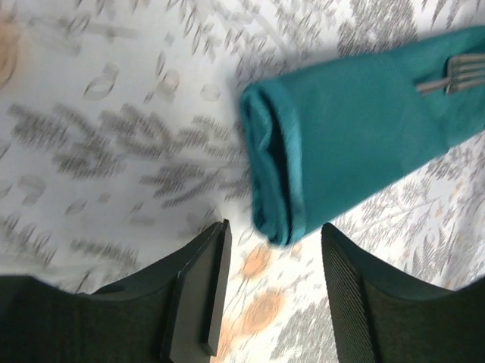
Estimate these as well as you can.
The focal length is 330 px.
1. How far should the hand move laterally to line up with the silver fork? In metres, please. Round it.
Right 0.15 m.
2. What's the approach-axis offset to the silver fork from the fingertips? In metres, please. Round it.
Approximately 0.14 m.
